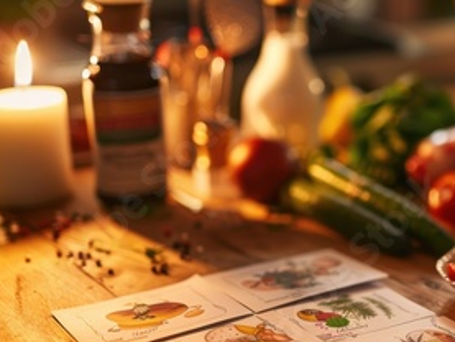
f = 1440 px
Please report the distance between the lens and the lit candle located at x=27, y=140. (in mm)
1425 mm

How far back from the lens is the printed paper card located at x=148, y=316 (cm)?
119.9 cm

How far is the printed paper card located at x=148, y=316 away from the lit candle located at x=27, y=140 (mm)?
318 mm

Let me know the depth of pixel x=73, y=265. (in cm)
130.9 cm

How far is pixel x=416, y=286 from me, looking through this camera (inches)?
50.1 in

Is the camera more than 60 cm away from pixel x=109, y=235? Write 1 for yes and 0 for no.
1

